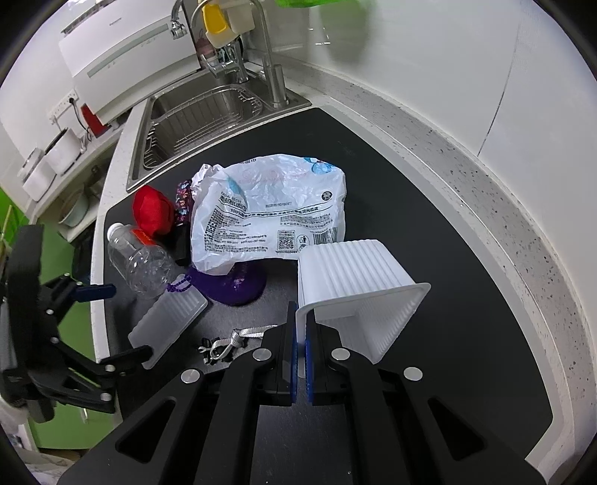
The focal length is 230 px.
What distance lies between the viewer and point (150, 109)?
0.593 m

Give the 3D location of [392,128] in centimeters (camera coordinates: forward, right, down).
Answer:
(29.6, 14.1, -19.4)

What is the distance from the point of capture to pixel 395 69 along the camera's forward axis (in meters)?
0.225

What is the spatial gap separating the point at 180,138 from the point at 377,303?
72.8 cm

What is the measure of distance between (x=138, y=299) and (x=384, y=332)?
0.884ft

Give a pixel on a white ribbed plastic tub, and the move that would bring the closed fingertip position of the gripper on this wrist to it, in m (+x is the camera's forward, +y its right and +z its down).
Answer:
(355,283), offset (-0.027, 0.024, -0.023)

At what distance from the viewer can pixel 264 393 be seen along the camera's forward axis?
0.216ft

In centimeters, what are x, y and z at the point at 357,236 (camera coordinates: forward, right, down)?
(23.4, 5.9, -1.8)

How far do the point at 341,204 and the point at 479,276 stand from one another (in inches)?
6.85

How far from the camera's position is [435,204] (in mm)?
242

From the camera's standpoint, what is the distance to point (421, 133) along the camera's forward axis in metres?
0.252

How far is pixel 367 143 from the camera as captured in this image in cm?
30.7

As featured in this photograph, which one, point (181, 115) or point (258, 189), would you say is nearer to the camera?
point (258, 189)

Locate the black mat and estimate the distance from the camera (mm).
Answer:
(429, 335), 177 mm

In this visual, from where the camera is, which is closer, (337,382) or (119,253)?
(337,382)

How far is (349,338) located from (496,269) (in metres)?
0.203

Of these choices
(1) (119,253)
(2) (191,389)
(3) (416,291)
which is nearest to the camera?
(2) (191,389)

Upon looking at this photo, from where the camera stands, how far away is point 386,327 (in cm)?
12.8

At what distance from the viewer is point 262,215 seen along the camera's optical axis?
211 mm
